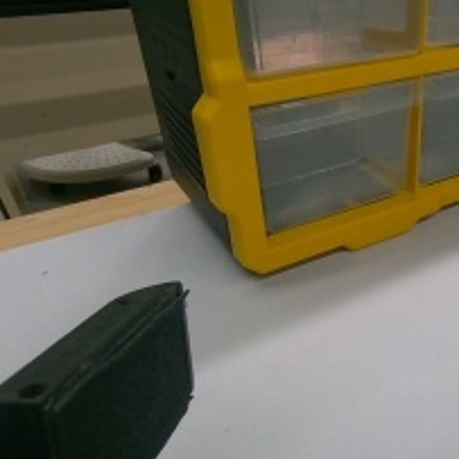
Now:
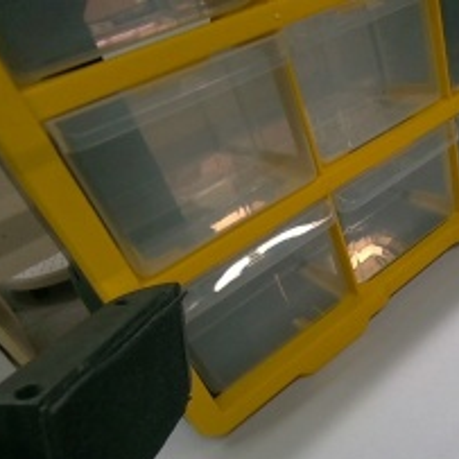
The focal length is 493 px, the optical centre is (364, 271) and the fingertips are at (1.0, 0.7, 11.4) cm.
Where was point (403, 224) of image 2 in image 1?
out of view
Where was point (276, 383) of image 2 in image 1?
[321, 245]
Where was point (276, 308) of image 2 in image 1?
[333, 188]
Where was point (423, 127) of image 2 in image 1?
out of view
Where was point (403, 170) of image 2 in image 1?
out of view
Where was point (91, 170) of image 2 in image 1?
out of view
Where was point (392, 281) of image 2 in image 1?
[447, 193]
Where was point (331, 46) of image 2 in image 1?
out of view
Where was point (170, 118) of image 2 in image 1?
out of view
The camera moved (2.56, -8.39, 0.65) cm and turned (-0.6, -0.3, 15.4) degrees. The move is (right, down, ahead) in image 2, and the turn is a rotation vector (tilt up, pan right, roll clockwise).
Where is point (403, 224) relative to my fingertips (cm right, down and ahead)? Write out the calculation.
Match in image 1: out of view, so can't triangulate
Estimated depth ≈ 36.9 cm
Right of the camera = (x - centre x) × depth / focal length = (403 - 364) × 36.9 / 493 = 2.9 cm
Down from the camera = (y - centre y) × depth / focal length = (224 - 271) × 36.9 / 493 = -3.5 cm
From the fingertips = (right, down, depth) - fingertips = (2.9, -3.5, 36.9) - (1.0, 0.7, 11.4) = (1.9, -4.2, 25.5) cm
Is that point where the fingertips would close? no
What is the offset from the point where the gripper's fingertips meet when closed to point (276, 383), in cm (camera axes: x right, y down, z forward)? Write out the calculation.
Match in image 1: (321, 245)
Lens distortion: small
Corrected for the turn = (321, 245) rotated by (0.6, 0.3, -15.4) degrees = (317, 252)
Disparity in y = 252 - 383 = -131 px
Pixels from centre = 252 - 271 = -19 px
Depth = (focal length × move down - pixels from centre × move ahead) / disparity = (493 × (-8.39) - (-19) × 0.65) / (-131) = (-4136.27 - (-12.35)) / (-131) = -4123.92 / (-131) = 31.5 cm
Right of the camera = (x - centre x) × depth / focal length = (276 - 364) × 31.5 / 493 = -5.6 cm
Down from the camera = (y - centre y) × depth / focal length = (383 - 271) × 31.5 / 493 = 7.2 cm
From the fingertips = (right, down, depth) - fingertips = (-5.6, 7.2, 31.5) - (1.0, 0.7, 11.4) = (-6.6, 6.5, 20.1) cm
Is that point where the fingertips would close? no
